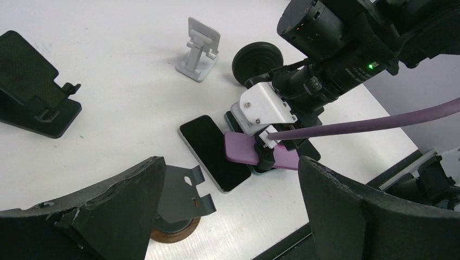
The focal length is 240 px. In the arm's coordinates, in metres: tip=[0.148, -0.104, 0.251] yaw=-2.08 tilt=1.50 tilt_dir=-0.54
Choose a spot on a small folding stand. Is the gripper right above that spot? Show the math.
Small folding stand: at (206, 45)
Where the gripper would land: (183, 219)
Gap right in the picture ≈ 0.006 m
Gap up in the picture ≈ 0.325 m
Picture right, in the arm's axes = (cos(yaw), sin(yaw)) = (cos(-2.08), sin(-2.08)) = (-0.487, -0.873)
Picture up, in the arm's axes = (-sin(yaw), cos(yaw)) = (0.873, -0.487)
Move = gap right · picture right + gap up · picture up = 0.006 · (-0.487, -0.873) + 0.325 · (0.873, -0.487) = (0.281, -0.164) m
Target = tip + move = (0.148, -0.104) + (0.281, -0.164) = (0.429, -0.268) m
Length of the move = √(0.281² + (-0.164)²) = 0.325 m
Lined up (within 0.02 m)? 0.325 ≥ 0.02, so no
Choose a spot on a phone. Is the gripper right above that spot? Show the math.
Phone: at (200, 132)
Where the gripper would land: (183, 219)
Gap right in the picture ≈ 0.027 m
Gap up in the picture ≈ 0.178 m
Picture right, in the arm's axes = (cos(yaw), sin(yaw)) = (cos(-2.08), sin(-2.08)) = (-0.487, -0.873)
Picture up, in the arm's axes = (-sin(yaw), cos(yaw)) = (0.873, -0.487)
Move = gap right · picture right + gap up · picture up = 0.027 · (-0.487, -0.873) + 0.178 · (0.873, -0.487) = (0.142, -0.110) m
Target = tip + move = (0.148, -0.104) + (0.142, -0.110) = (0.290, -0.214) m
Length of the move = √(0.142² + (-0.110)²) = 0.180 m
Lined up (within 0.02 m)? 0.180 ≥ 0.02, so no
